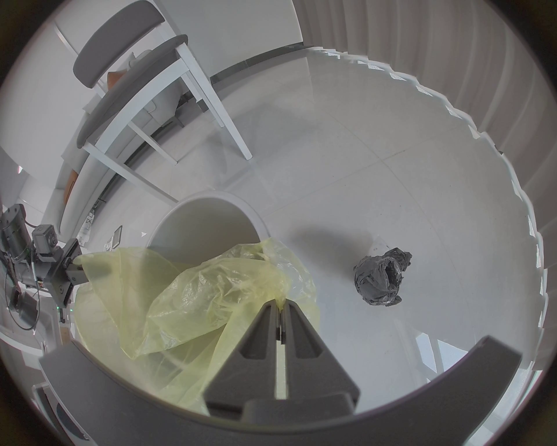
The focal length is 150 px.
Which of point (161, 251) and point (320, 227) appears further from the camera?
point (320, 227)

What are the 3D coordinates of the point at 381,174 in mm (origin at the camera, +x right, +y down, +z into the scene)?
(302, -144, 375)

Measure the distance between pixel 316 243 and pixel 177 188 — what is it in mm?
662

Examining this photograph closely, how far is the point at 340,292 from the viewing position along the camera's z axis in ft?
1.010

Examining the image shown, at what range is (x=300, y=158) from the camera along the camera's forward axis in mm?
471

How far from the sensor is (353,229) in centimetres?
34.8

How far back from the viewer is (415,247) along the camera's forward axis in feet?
0.941

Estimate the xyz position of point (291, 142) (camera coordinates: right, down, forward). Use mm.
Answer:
(47, -299, 511)

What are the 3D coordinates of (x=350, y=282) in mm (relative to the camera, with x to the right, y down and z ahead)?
(165, 134, 309)

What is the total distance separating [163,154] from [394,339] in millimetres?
1135

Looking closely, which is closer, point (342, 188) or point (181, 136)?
point (342, 188)

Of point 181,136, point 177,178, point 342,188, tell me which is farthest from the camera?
point 181,136

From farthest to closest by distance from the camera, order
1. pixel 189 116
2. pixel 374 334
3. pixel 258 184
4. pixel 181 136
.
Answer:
pixel 189 116, pixel 181 136, pixel 258 184, pixel 374 334

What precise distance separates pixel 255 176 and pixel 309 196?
0.202 meters

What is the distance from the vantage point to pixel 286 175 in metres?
0.460

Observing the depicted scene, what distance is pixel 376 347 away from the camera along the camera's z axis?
23.7 cm

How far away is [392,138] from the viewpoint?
0.404 metres

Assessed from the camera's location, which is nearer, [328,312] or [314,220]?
[328,312]

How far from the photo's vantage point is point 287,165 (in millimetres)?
474

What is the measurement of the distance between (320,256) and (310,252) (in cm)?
2.4

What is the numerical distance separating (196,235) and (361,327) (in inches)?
15.17

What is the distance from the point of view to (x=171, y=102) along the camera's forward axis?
0.760 metres

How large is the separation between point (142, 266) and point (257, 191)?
0.370 m
